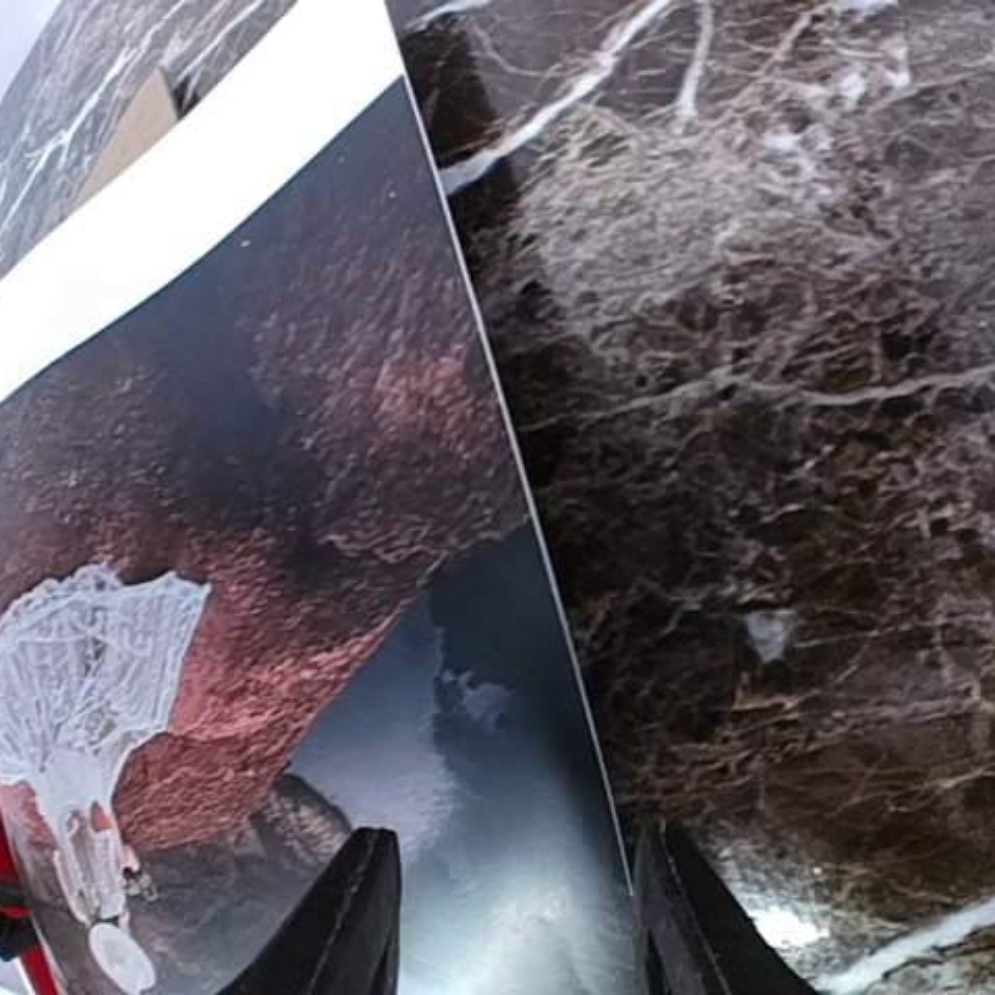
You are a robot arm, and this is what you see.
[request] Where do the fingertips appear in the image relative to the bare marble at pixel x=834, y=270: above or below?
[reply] below
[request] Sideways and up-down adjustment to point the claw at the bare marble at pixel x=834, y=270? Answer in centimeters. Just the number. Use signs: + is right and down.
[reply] [4.6, -7.7]
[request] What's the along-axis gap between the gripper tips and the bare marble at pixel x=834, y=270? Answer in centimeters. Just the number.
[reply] 3.7
